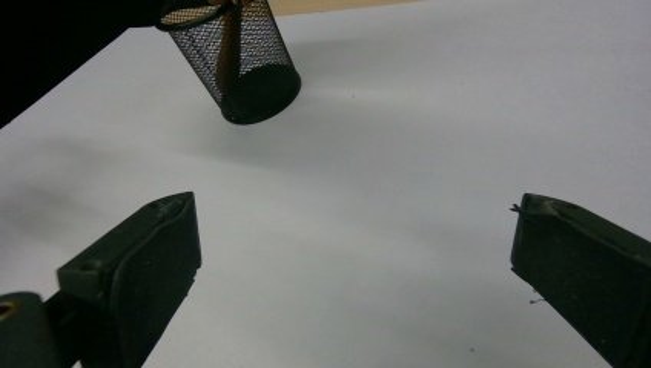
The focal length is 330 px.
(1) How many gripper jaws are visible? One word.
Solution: Two
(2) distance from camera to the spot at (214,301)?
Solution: 19.9 cm
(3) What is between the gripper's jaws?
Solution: Nothing, they're open and empty
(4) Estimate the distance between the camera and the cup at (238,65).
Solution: 25.9 cm
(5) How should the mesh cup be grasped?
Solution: Gently, by its rim or sides
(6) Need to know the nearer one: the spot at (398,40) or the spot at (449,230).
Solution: the spot at (449,230)
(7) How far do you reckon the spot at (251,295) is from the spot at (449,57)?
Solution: 23.7 cm
